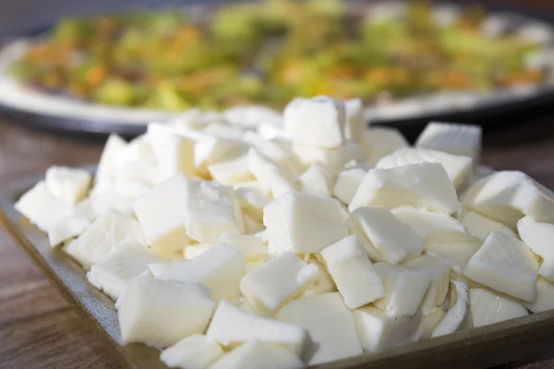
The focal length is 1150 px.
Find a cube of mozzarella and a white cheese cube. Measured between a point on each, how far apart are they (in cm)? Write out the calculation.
Cube of mozzarella: at (408, 188), depth: about 25.7 cm
White cheese cube: at (187, 213), depth: about 25.7 cm
Gap in the image plane: about 5.0 cm
Depth gap = 25.7 - 25.7 = 0.0 cm
Total distance = sqrt(gap in the image plane^2 + depth gap^2) = sqrt(5.0^2 + 0.0^2) = 5.0 cm
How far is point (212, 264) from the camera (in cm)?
23.9
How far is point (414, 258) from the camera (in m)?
0.250
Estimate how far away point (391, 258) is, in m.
0.244
